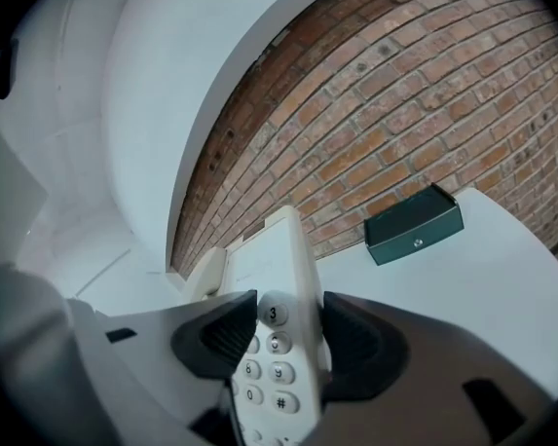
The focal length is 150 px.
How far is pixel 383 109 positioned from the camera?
0.889 feet

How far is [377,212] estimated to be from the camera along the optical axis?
41.6cm

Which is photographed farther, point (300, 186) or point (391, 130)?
point (300, 186)

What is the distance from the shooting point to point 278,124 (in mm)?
419

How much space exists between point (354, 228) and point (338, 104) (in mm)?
395

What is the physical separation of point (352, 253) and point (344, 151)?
35.0 centimetres

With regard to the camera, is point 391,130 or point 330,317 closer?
point 330,317

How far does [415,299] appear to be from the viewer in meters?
0.218

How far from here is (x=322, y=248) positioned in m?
0.589

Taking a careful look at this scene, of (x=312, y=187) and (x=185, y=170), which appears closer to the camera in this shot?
(x=312, y=187)

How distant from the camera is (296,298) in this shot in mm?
94

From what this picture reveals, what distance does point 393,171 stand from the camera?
0.336 m

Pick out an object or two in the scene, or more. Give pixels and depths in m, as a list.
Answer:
- black box (413, 225): 0.274 m

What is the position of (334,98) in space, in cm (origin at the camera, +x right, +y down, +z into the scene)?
(14.7, -34.0, 31.3)

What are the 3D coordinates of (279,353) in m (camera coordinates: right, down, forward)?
(0.000, 0.088, 0.081)

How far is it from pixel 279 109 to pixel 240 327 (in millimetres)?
523

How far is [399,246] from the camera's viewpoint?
0.987 ft

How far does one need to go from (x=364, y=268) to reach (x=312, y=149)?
400 mm
